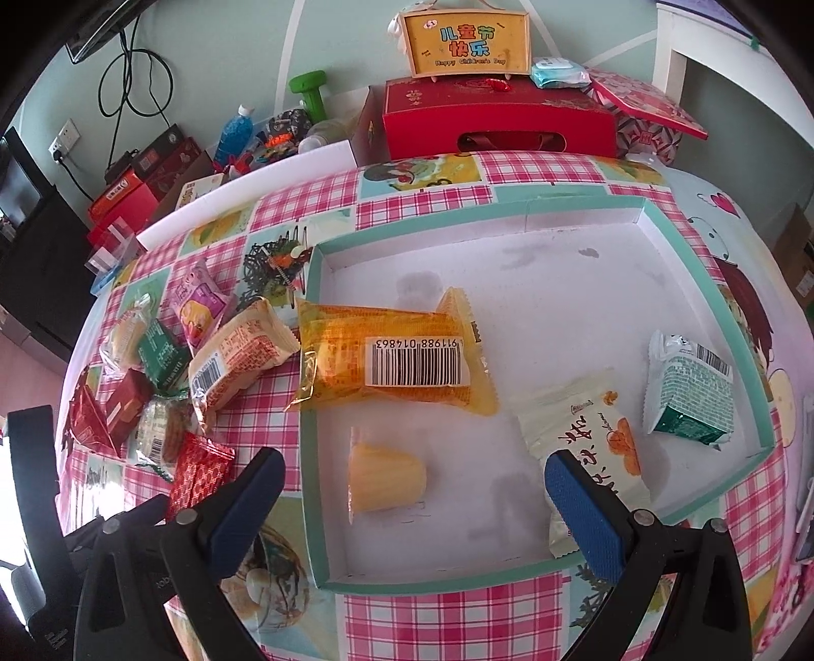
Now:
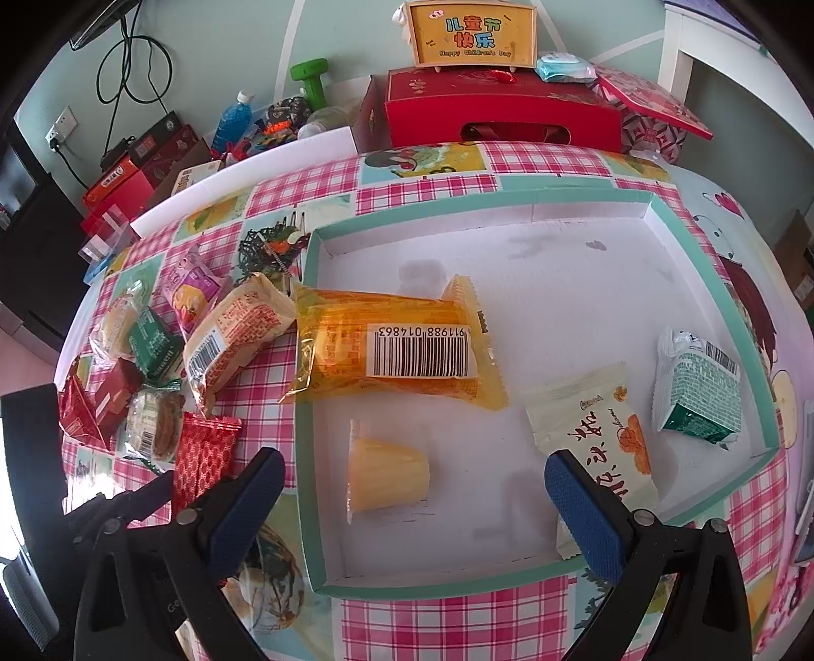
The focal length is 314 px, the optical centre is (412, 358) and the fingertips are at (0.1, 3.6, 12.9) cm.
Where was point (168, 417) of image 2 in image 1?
[177, 425]
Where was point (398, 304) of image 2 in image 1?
[393, 318]
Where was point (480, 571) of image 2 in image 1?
[474, 569]
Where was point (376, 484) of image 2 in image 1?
[375, 487]
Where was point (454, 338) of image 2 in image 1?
[447, 349]
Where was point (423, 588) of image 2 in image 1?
[421, 585]
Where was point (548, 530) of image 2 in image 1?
[540, 530]
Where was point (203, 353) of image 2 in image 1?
[205, 374]
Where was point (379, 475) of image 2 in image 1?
[378, 479]
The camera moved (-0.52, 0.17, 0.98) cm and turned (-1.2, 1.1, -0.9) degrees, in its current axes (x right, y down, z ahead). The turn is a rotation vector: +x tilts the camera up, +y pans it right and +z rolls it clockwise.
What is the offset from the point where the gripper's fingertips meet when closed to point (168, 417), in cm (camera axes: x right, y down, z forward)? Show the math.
In image 1: (177, 425)
Lens distortion: too large to triangulate
Depth by eye ≈ 18.7 cm
Right of the camera ≈ -19.0 cm
Down from the camera ≈ 4.6 cm
From the fingertips = (right, down, depth) - fingertips = (-19.0, 4.6, 18.7) - (0.1, 3.6, 12.9) = (-19.1, 1.0, 5.8) cm
Between the fingers? no
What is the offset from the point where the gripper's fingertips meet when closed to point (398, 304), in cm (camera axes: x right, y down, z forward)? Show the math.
In image 1: (393, 318)
Lens distortion: small
With the camera's turn undone = (393, 318) rotated by (1.2, -1.1, 0.9) degrees = (388, 311)
Disparity in x = 388 - 398 = -10 px
Pixels from centre = 388 - 412 = -24 px
Depth = (focal length × move right - pixels from centre × move ahead) / disparity = (314 × (-0.52) - (-24) × 0.98) / (-10) = (-163.28 - (-23.52)) / (-10) = -139.76 / (-10) = 14.0 cm
Right of the camera = (x - centre x) × depth / focal length = (398 - 412) × 14.0 / 314 = -0.6 cm
Down from the camera = (y - centre y) × depth / focal length = (304 - 358) × 14.0 / 314 = -2.4 cm
From the fingertips = (right, down, depth) - fingertips = (-0.6, -2.4, 14.0) - (0.1, 3.6, 12.9) = (-0.7, -6.0, 1.1) cm
Between the fingers? no
